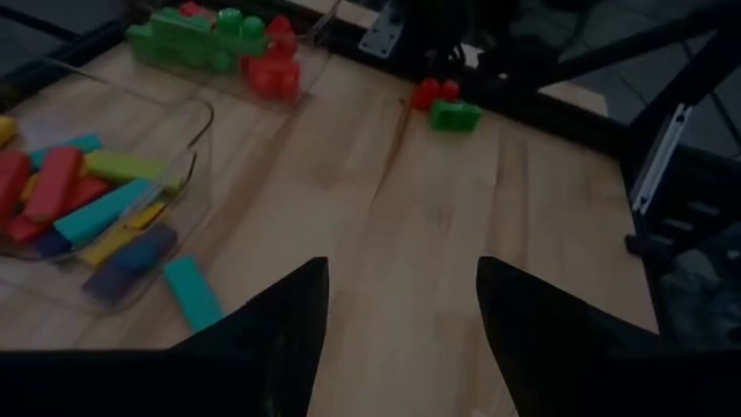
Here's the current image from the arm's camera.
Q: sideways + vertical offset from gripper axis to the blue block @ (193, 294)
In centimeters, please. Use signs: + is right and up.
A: -15.6, -11.0
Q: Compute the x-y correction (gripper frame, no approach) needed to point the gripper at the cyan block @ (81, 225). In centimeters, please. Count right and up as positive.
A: -24.2, -5.5
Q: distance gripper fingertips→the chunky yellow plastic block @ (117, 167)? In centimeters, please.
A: 34.2
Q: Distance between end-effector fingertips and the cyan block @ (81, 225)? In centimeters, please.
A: 30.5
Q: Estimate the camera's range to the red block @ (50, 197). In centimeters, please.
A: 30.4
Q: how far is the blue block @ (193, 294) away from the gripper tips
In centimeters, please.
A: 25.1
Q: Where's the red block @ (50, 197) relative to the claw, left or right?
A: left
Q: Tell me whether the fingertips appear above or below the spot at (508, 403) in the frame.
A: above
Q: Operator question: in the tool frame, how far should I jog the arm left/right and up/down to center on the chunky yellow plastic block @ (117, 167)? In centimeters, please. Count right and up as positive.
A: -24.6, -2.2
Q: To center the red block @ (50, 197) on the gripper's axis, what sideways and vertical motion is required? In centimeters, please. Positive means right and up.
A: -27.6, -3.7
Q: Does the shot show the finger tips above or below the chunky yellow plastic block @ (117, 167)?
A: below
